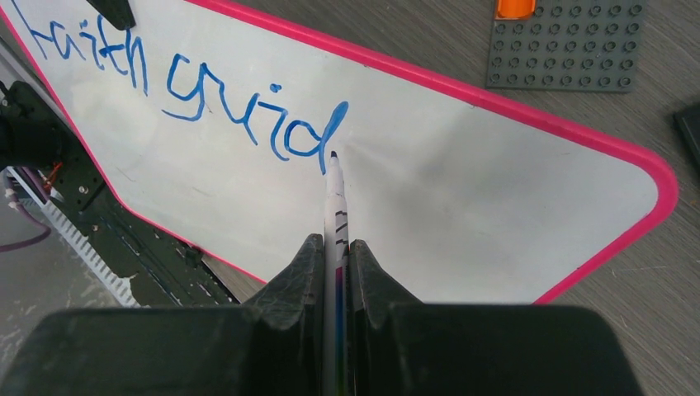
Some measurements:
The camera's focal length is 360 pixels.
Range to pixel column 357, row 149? about 19.2 cm
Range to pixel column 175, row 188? about 33.4 cm
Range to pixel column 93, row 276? about 48.4 cm
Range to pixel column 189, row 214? about 36.1 cm
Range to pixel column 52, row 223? about 49.6 cm
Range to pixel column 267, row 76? about 18.5 cm
